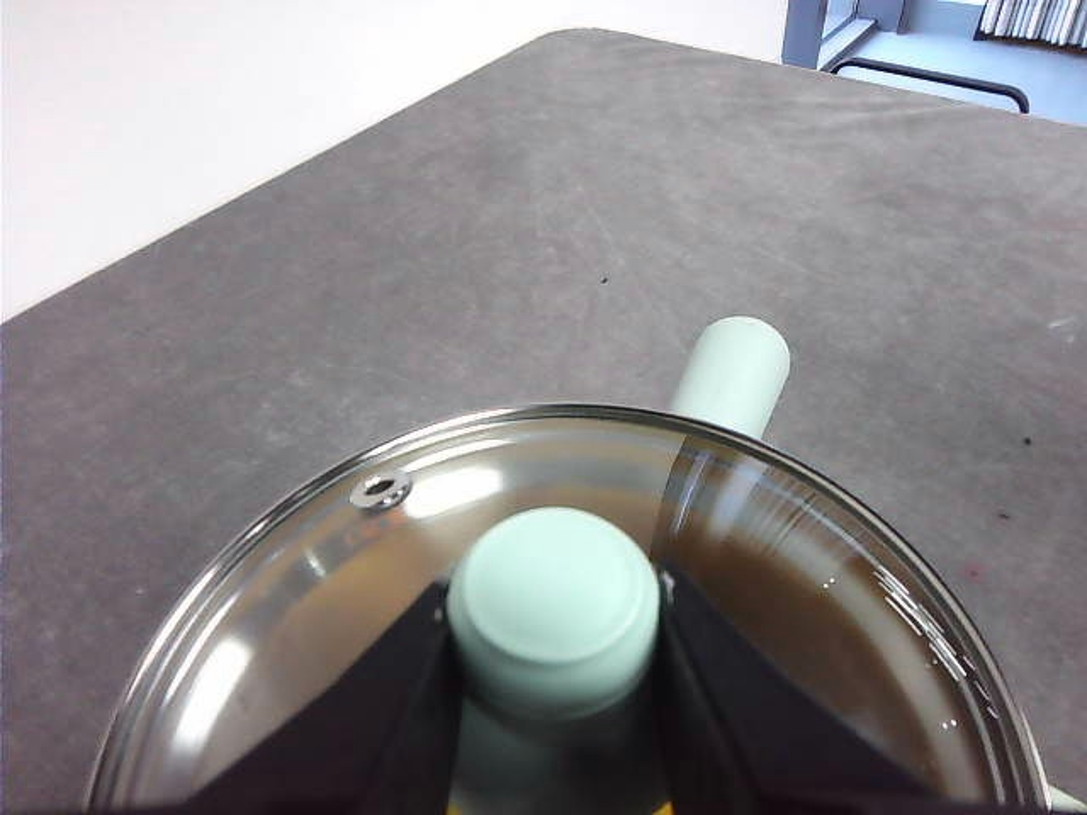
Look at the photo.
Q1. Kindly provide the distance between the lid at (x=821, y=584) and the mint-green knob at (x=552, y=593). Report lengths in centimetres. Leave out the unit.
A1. 8.6

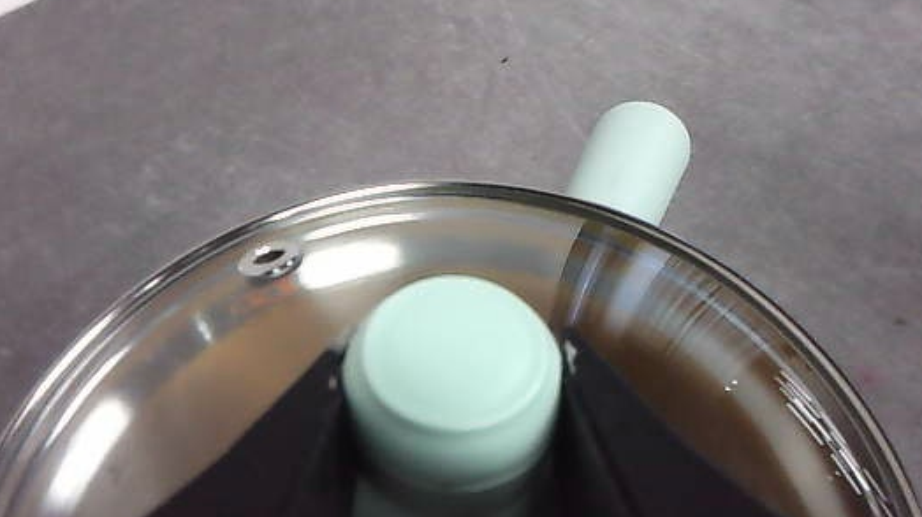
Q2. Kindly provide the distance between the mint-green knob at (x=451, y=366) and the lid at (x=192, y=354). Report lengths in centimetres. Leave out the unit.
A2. 7.5

